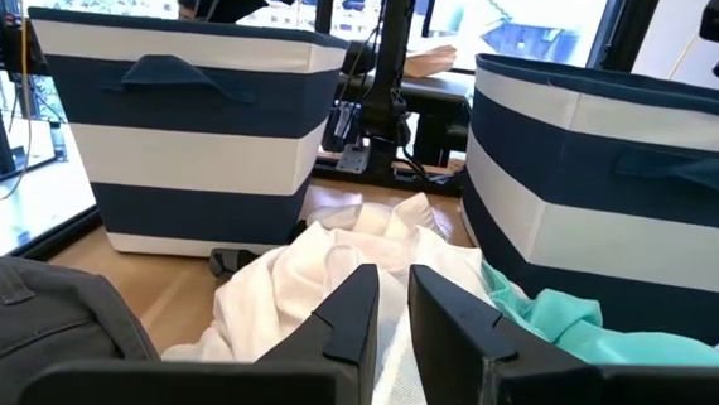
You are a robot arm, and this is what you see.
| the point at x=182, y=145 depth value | 38 cm |
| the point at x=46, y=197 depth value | 235 cm |
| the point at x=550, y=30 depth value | 337 cm |
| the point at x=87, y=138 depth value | 38 cm |
